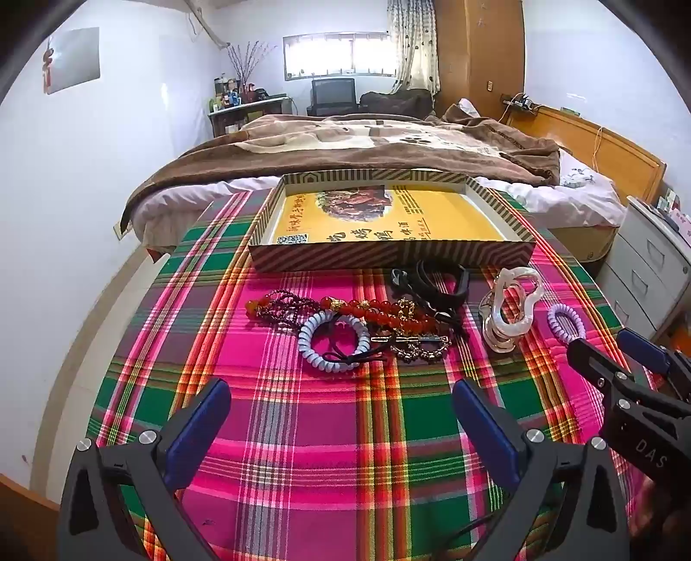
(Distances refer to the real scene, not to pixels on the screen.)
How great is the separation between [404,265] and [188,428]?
0.795 feet

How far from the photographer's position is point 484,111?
4.804 feet

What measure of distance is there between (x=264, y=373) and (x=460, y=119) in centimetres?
209.9

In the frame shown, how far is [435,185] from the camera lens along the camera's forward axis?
16.45 inches

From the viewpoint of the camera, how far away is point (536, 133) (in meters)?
1.220

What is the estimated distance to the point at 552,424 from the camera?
0.448 feet

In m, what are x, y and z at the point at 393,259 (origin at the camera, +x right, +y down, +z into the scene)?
(0.051, -0.043, 0.261)

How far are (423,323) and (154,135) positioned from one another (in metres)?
1.967

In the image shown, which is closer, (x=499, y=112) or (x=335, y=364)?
(x=335, y=364)

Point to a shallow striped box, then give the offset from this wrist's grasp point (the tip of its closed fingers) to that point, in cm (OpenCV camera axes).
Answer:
[388, 252], offset (4.5, -8.3, 12.2)

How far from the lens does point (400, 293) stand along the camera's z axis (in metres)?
0.243

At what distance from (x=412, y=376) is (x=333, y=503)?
10.3 cm

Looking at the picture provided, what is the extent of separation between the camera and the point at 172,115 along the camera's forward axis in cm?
128.5

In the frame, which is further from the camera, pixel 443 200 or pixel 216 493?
pixel 443 200

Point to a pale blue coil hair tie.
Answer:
(334, 343)

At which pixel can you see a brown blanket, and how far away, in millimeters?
(367, 143), 881 millimeters

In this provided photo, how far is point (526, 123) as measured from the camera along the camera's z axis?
50.54 inches

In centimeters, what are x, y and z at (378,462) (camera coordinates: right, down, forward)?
(2.2, 9.7, 13.9)

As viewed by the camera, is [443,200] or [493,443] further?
[443,200]

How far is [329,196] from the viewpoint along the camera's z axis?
397mm
